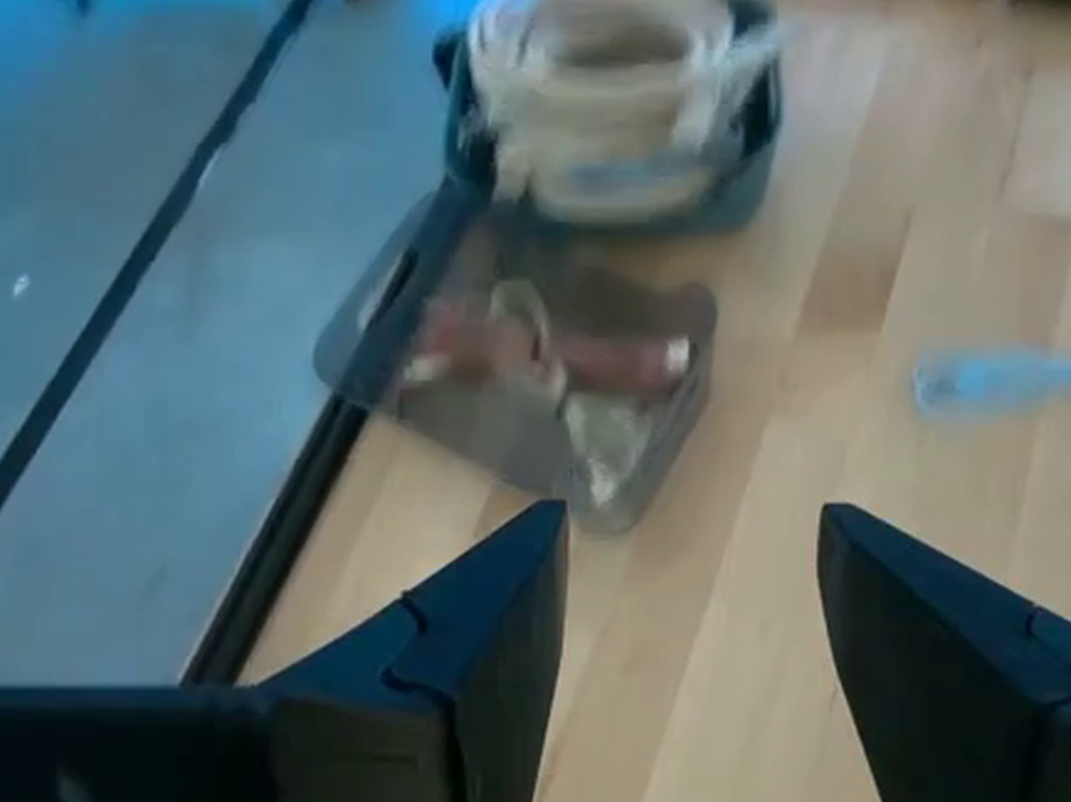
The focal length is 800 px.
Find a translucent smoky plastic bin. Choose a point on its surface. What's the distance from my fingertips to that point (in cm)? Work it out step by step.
Where the fingertips would meet: pixel (691, 537), depth: about 11.0 cm
Translucent smoky plastic bin: pixel (502, 344), depth: about 50.7 cm
Forward = object depth - fingertip depth = 50.7 - 11.0 = 39.7 cm
Right of the fingertips: about -8.3 cm
Down from the fingertips: about -5.3 cm
Total distance = sqrt(forward^2 + right^2 + down^2) = sqrt(39.7^2 + (-8.3)^2 + (-5.3)^2) = 40.9 cm
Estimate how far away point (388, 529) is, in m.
0.47
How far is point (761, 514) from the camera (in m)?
0.44
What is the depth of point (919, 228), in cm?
49.3
